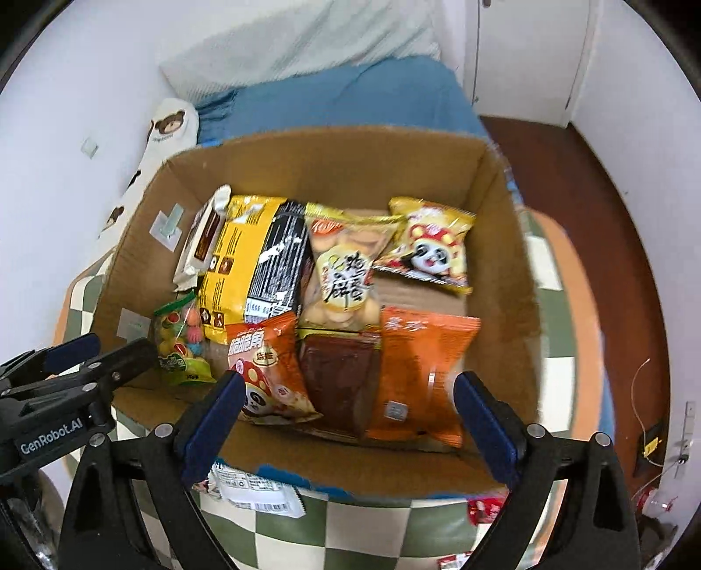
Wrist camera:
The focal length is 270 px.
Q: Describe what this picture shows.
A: A black gripper with blue pads is in front of an open cardboard box of assorted packaged snacks, which sits on green and white checkered bedding.
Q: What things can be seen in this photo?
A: Open cardboard box, snack packets, checkered bedding, black gripper, door
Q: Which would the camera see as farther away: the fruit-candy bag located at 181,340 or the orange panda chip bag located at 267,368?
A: fruit-candy bag
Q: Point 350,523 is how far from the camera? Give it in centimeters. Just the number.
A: 19.5
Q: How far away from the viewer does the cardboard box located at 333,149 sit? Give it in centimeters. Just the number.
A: 21.7
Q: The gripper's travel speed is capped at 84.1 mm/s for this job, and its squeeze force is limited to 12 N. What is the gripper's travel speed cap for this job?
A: The travel speed is capped at 84.1 mm/s.
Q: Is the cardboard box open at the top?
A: Yes, it is open.
